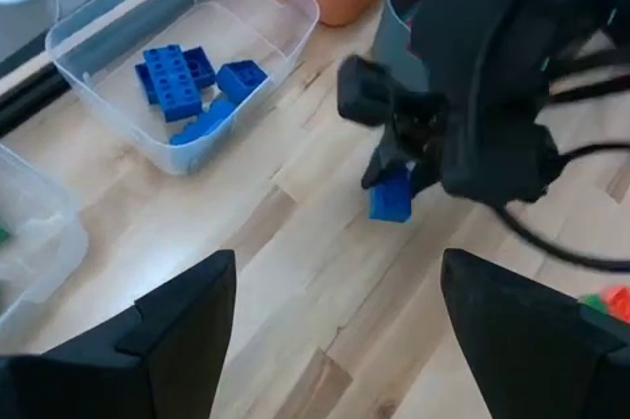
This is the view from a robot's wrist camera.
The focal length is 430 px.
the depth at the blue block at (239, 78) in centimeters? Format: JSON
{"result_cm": 39.6}
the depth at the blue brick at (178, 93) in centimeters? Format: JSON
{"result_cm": 35.9}
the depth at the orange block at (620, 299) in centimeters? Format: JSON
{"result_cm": 41.3}
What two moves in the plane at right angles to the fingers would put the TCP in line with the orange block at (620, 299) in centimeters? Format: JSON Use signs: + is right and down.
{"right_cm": 30.2, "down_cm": 18.0}
